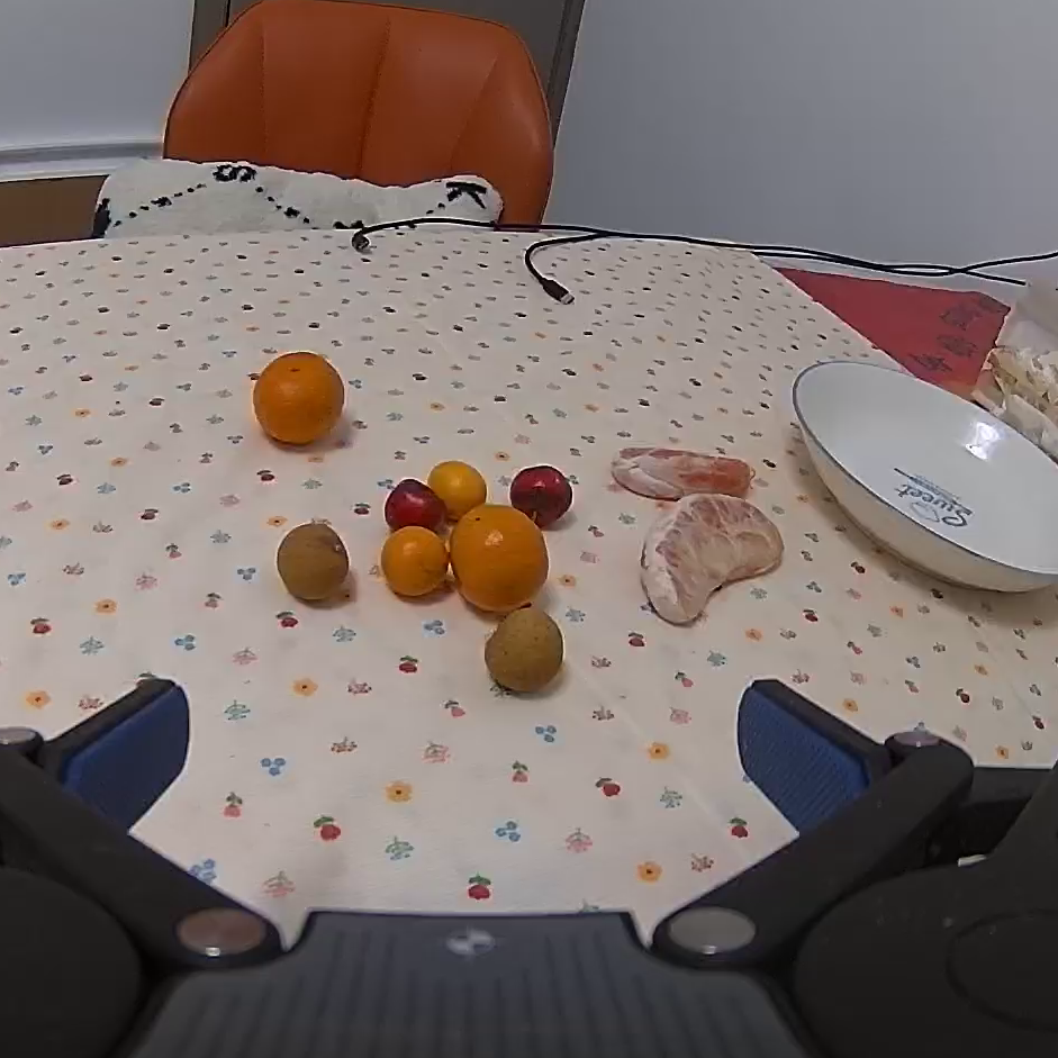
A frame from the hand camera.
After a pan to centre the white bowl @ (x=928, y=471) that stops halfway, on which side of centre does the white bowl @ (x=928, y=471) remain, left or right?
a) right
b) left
a) right
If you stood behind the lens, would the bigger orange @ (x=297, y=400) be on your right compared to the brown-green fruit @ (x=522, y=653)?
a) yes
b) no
b) no
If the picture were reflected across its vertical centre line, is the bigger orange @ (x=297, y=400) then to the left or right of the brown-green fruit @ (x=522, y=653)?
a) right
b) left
a) right
